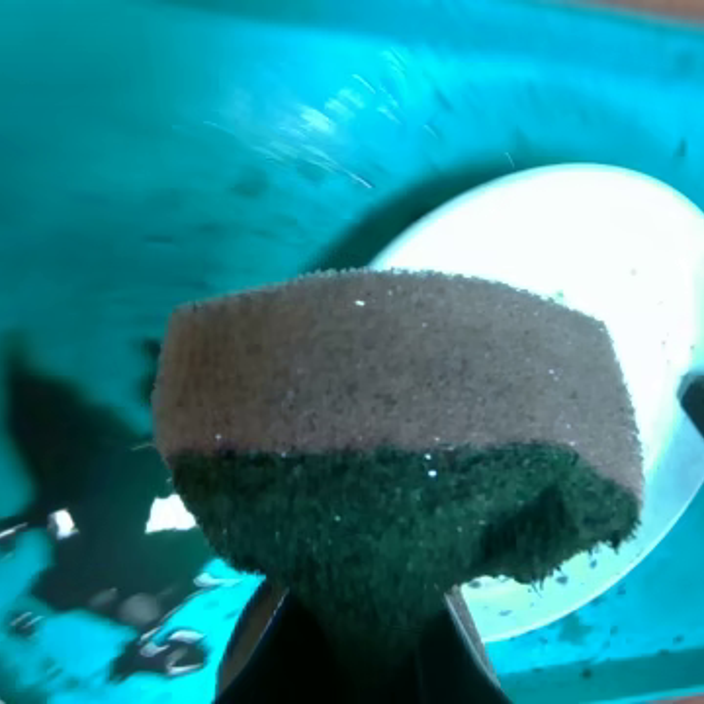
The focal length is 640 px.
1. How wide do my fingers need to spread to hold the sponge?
5.1cm
